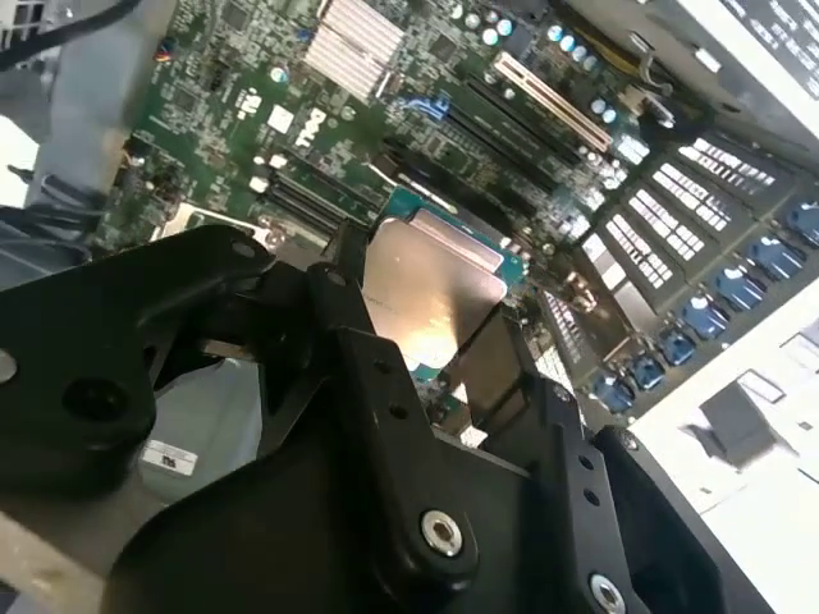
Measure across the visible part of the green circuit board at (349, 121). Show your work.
True span ≈ 26.1 cm
Edge pixels: (137, 124), (555, 119)
Apparent span = √((555 − 137)² + (124 − 119)²) = 418 px
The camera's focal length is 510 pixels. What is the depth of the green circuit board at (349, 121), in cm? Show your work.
Depth = focal length × true span ÷ apparent span = 510 × 26.1 ÷ 418 = 31.8 cm
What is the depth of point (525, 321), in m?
0.38
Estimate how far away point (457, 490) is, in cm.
7.0
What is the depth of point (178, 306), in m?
0.08
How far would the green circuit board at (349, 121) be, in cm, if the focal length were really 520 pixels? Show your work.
Depth = focal length × true span ÷ apparent span = 520 × 26.1 ÷ 418 = 32.5 cm
